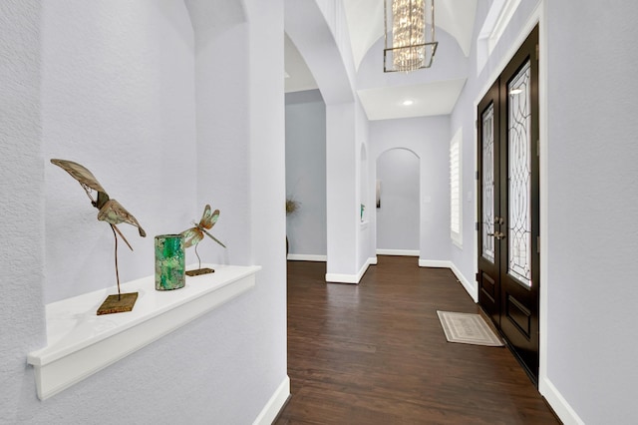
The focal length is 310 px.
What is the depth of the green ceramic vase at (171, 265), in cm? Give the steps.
Opposite edges: (169, 234), (170, 290)
Real span: about 19.2 cm
Span in the image = sqrt((170 - 169)^2 + (290 - 234)^2) = 56 px
Distance = focal length * real span / span in the image = 310 * 19.2 / 56 = 106.3 cm
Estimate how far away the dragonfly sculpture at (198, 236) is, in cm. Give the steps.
Opposite edges: (205, 205), (213, 273)
Real span: about 28.1 cm
Span in the image = sqrt((213 - 205)^2 + (273 - 205)^2) = 68 px
Distance = focal length * real span / span in the image = 310 * 28.1 / 68 = 128.1 cm
